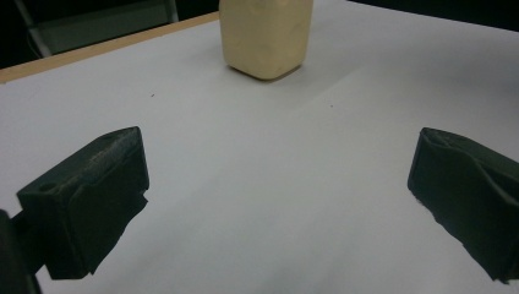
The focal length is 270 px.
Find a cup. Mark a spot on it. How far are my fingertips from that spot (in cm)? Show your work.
Where the fingertips would meet: pixel (271, 135), depth ≈ 10.8 cm
Cup: pixel (266, 37), depth ≈ 26.3 cm
Ahead = object depth - fingertip depth = 26.3 - 10.8 = 15.5 cm
Right of the fingertips ≈ 0.2 cm
Down from the fingertips ≈ -10.4 cm
Distance = √(ahead² + right² + down²) = √(15.5² + 0.2² + (-10.4)²) = 18.7 cm
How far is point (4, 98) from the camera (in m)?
0.270
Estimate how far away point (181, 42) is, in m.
0.395
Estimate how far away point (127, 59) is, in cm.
34.6
